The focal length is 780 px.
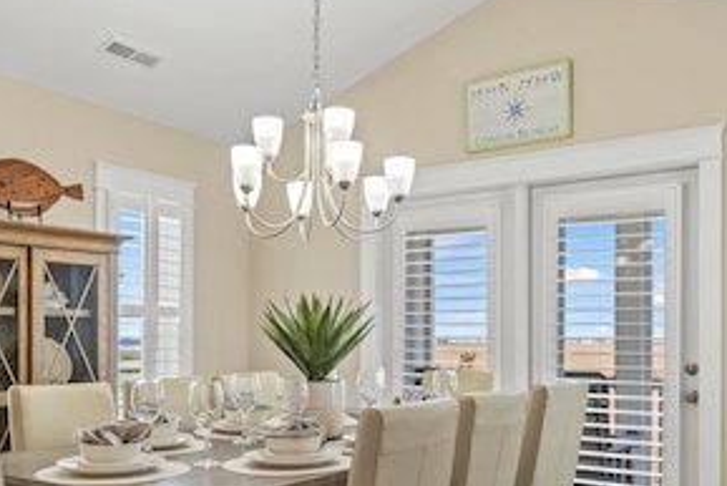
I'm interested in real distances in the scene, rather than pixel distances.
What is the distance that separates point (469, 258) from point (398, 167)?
169 centimetres

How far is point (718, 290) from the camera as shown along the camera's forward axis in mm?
3716

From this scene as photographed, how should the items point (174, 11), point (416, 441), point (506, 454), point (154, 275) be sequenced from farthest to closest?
point (154, 275) > point (174, 11) > point (506, 454) > point (416, 441)

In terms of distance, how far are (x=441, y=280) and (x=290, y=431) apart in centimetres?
270

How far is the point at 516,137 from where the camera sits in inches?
172

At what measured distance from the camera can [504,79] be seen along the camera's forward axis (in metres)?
4.45

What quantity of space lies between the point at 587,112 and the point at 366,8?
49.8 inches

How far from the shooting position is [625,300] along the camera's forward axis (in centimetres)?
405

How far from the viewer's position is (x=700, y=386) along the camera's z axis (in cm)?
373

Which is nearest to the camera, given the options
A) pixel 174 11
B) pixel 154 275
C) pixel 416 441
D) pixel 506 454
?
pixel 416 441

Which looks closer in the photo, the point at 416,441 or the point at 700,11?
the point at 416,441

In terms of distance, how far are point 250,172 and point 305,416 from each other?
1020 mm

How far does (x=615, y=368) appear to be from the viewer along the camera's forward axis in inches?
158

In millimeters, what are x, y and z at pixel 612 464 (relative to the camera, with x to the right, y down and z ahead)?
(1288, 1156, 3997)

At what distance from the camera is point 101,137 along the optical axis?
14.5ft

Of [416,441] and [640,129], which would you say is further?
[640,129]

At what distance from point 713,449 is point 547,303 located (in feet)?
3.64

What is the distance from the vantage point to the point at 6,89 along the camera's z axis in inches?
155

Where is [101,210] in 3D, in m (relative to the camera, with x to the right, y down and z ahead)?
(-1.45, -0.17, 4.33)

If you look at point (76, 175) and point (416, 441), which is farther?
point (76, 175)

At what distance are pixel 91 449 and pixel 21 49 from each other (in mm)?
2571

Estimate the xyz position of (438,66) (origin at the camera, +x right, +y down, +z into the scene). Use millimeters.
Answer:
(428, -991, 4717)

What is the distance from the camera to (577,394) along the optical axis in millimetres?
2702
